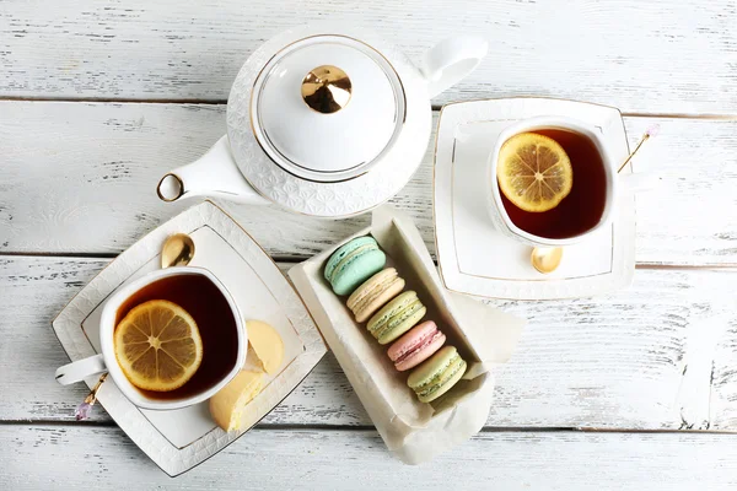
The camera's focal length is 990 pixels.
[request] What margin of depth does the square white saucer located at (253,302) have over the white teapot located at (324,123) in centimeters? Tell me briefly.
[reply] Looks like 13.0 cm.
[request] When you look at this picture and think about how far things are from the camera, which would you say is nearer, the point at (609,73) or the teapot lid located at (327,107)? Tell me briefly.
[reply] Should be the teapot lid located at (327,107).
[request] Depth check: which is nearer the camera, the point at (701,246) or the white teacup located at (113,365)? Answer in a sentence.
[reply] The white teacup located at (113,365) is nearer the lens.
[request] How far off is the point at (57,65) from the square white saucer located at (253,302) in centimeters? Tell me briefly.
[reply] 24.2 cm or so.
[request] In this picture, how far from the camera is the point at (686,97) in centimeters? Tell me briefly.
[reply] About 79.2 cm from the camera.
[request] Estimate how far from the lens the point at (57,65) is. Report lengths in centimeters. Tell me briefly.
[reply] Roughly 77.0 cm from the viewpoint.
